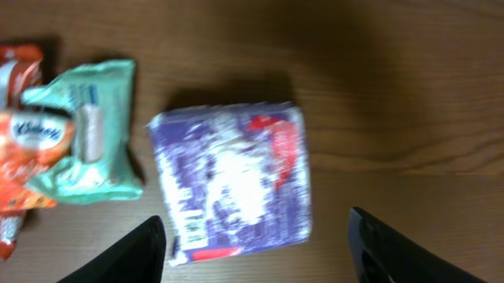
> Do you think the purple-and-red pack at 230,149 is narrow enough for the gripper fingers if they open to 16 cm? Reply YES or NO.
YES
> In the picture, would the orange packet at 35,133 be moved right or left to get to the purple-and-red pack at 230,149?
right
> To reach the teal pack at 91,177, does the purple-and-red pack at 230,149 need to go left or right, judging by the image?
left
